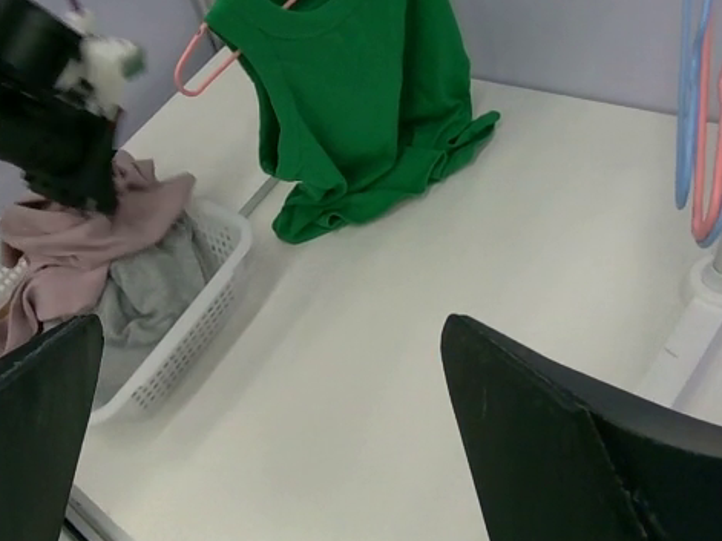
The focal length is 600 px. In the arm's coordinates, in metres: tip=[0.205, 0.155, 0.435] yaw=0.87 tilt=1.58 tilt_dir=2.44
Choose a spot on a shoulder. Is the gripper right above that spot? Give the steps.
Shoulder: at (249, 13)
Going straight down, the gripper lands: below the picture
Error right in the picture ~ -0.052 m
Error up in the picture ~ 0.369 m
Picture right, in the arm's axes = (cos(yaw), sin(yaw)) = (cos(0.87), sin(0.87)) = (0.645, 0.764)
Picture up, in the arm's axes = (-sin(yaw), cos(yaw)) = (-0.764, 0.645)
Move = error right * picture right + error up * picture up = -0.052 * (0.645, 0.764) + 0.369 * (-0.764, 0.645) = (-0.315, 0.198) m
Target = tip + move = (0.205, 0.155) + (-0.315, 0.198) = (-0.110, 0.353) m
Length of the move = sqrt((-0.315)**2 + 0.198**2) = 0.372 m
Lined up (within 0.02 m)? 0.372 >= 0.02, so no
